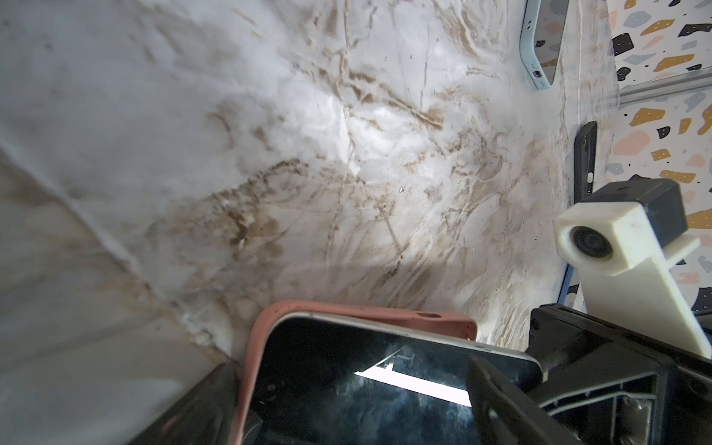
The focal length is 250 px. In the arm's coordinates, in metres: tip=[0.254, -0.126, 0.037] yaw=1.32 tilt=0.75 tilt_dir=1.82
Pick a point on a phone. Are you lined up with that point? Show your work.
Phone: pixel (357, 381)
Where the gripper would land if it went straight down: (334, 366)
Error right in the image ≈ 0.010 m
Error up in the image ≈ -0.009 m
Image right, in the arm's axes = (cos(yaw), sin(yaw)) = (cos(1.32), sin(1.32)) = (0.248, 0.969)
Image up, in the arm's axes = (-sin(yaw), cos(yaw)) = (-0.969, 0.248)
Move = error right × image right + error up × image up = 0.010 × (0.248, 0.969) + (-0.009) × (-0.969, 0.248) = (0.011, 0.007) m
Goal = tip + move = (0.254, -0.126) + (0.011, 0.007) = (0.265, -0.119) m
Length of the move = √(0.011² + 0.007²) = 0.013 m
Lined up (within 0.02 m)? 0.013 < 0.02, so yes
